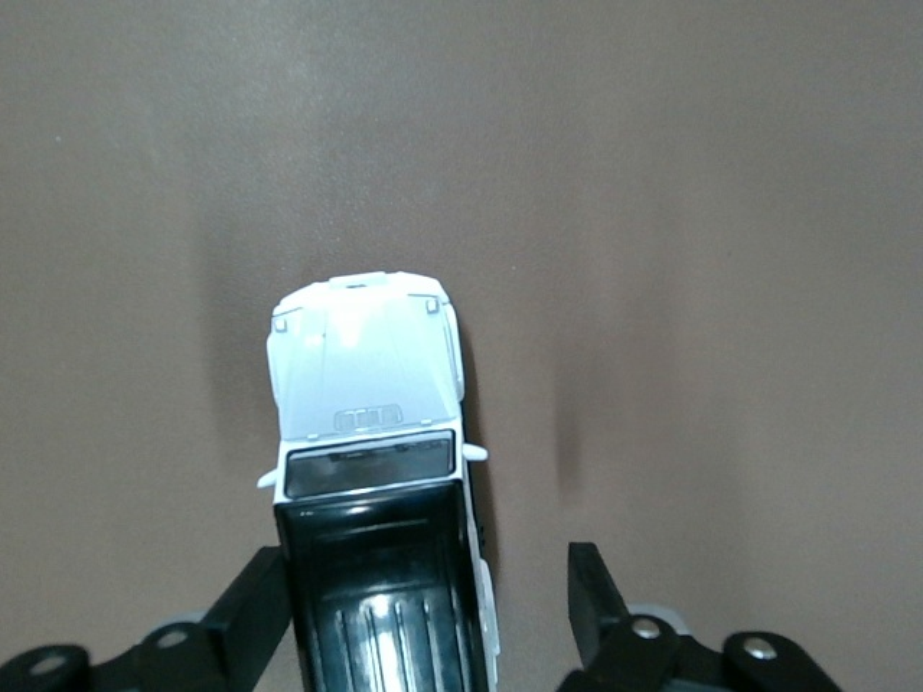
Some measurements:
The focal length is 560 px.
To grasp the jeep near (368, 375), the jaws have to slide left.
